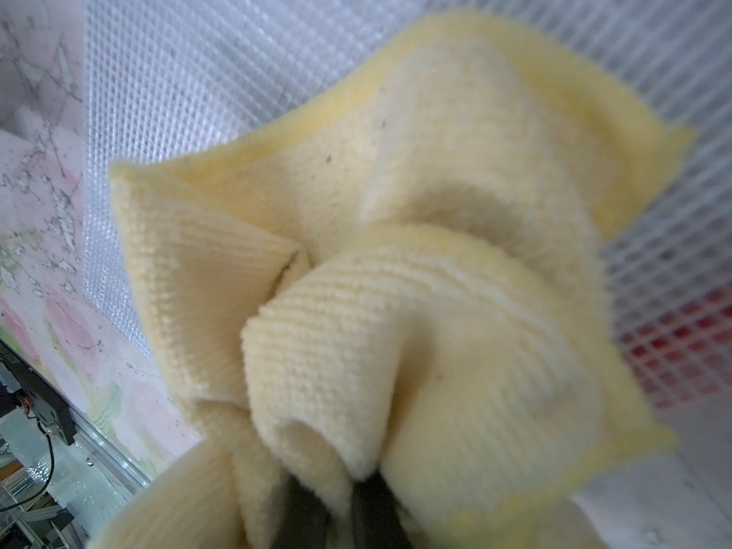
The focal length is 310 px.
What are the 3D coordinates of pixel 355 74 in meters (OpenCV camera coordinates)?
(-0.003, -0.039, 0.064)

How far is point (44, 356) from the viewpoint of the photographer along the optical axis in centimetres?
24.6

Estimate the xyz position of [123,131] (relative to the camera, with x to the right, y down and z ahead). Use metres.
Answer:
(-0.085, -0.047, 0.098)

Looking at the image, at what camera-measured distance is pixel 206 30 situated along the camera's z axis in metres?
0.07

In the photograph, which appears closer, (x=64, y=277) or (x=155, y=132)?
(x=155, y=132)

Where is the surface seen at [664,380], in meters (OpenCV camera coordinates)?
(0.060, 0.020, 0.069)

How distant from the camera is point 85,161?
0.11 m

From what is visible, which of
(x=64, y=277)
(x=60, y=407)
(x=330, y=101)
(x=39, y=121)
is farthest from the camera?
(x=60, y=407)

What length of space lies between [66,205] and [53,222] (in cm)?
2.3

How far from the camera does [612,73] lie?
2.11 inches

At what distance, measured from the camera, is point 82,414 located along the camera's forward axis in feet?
0.87

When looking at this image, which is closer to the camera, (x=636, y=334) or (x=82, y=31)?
(x=636, y=334)

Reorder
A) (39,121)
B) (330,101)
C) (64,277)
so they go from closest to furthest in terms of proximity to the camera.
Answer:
(330,101) → (39,121) → (64,277)

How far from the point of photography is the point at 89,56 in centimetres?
9.1

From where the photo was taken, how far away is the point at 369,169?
0.213 feet

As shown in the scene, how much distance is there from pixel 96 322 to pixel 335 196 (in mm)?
191

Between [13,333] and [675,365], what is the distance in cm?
44.9

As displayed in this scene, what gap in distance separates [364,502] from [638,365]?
62 millimetres

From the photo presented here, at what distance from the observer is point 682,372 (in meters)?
0.07

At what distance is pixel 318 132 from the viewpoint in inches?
2.64

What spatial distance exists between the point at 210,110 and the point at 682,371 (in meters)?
0.12

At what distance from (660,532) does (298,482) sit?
0.09 metres

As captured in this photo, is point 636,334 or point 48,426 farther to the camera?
point 48,426
